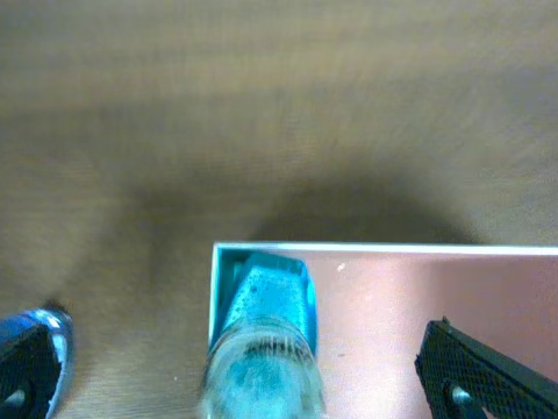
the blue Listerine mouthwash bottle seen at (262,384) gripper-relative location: Right by 0.006 metres, down by 0.004 metres, back by 0.009 metres.
